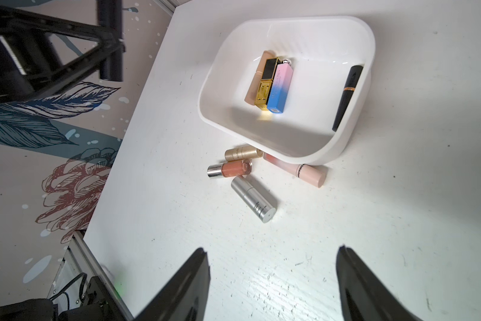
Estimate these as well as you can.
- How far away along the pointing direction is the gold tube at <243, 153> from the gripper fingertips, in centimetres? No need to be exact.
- 21 cm.
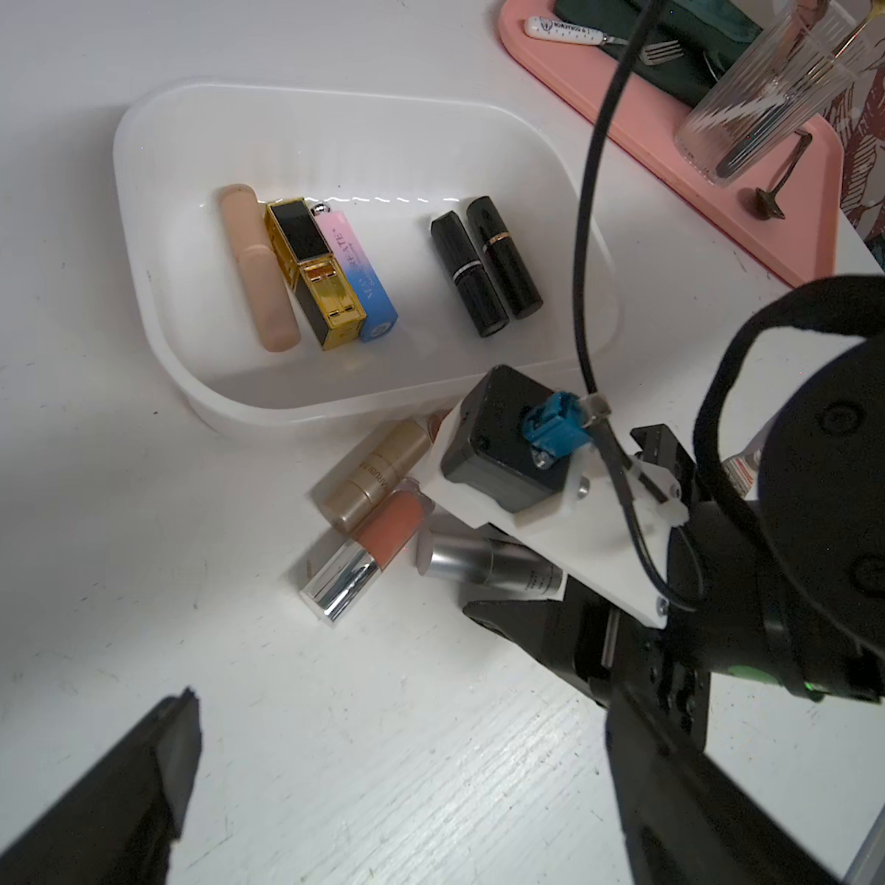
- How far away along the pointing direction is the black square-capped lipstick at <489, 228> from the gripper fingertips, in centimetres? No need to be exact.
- 28 cm.
